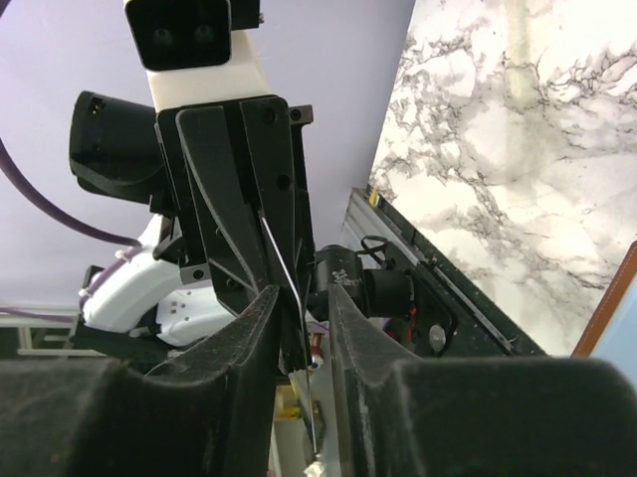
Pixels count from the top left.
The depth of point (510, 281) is 35.7 centimeters.
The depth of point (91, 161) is 23.5 centimeters.
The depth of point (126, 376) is 3.4 centimeters.
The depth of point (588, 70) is 29.7 centimeters.
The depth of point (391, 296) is 48.7 centimeters.
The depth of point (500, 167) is 38.0 centimeters.
